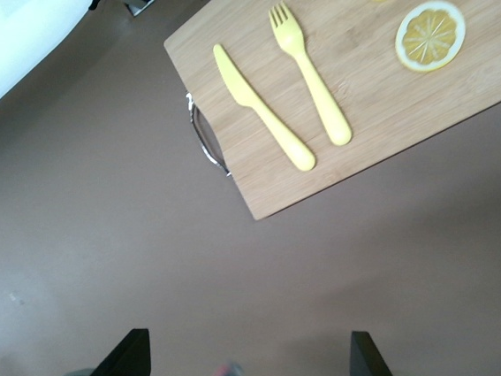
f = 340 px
The vertical direction in the image that takes the gripper toward the wooden board at x=394, y=106 is up.
Decreasing the gripper's distance from the wooden board at x=394, y=106 requires a lateral move to the right.
